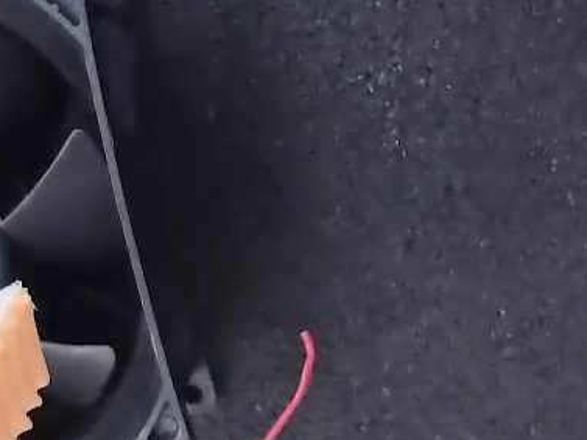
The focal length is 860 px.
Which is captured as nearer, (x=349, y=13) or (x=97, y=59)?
(x=97, y=59)

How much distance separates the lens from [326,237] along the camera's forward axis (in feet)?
0.537

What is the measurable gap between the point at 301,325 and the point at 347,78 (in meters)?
0.049

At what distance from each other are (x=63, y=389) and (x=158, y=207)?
0.134 feet

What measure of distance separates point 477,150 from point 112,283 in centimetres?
7.2

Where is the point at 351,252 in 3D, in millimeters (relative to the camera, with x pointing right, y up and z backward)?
(11, -6, -164)

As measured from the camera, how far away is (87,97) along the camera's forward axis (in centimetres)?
13.4

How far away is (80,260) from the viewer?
5.56 inches

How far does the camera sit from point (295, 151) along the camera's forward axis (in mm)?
161

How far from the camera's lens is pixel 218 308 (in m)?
0.167

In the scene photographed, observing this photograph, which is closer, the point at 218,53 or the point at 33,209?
the point at 33,209

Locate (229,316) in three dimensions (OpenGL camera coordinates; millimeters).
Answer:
(-13, -19, -167)

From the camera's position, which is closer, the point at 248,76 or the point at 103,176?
the point at 103,176

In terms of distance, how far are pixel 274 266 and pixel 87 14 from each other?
2.47 inches

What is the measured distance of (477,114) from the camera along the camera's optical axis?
0.158 m

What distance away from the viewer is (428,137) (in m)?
0.159

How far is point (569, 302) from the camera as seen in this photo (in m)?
0.164

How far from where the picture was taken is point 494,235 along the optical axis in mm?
162

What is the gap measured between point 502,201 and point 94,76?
8.0 cm

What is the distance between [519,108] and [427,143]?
0.019 metres

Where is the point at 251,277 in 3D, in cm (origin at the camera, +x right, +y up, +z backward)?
(-0.8, -1.1, -16.6)
